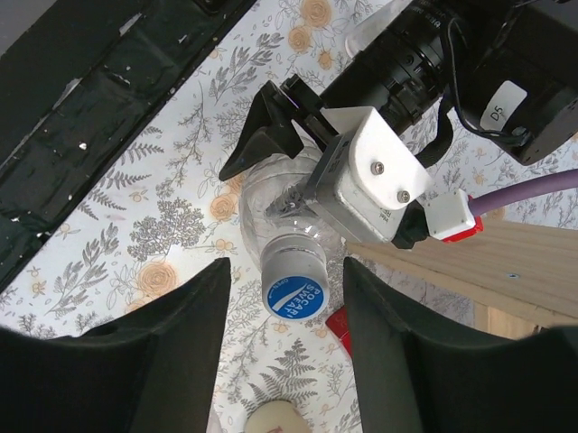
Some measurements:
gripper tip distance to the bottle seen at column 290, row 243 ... 0.6 inches
